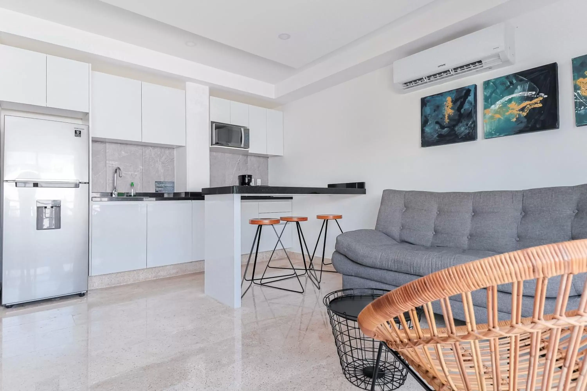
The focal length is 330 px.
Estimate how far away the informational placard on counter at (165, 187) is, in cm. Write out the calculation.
Opposite edges: (154, 186), (174, 187)
Actual span ≈ 26.9 cm
Span in the image = sqrt((174 - 154)^2 + (187 - 186)^2) = 20 px
Distance from the camera = focal length * actual span / span in the image = 330 * 26.9 / 20 = 443.9 cm
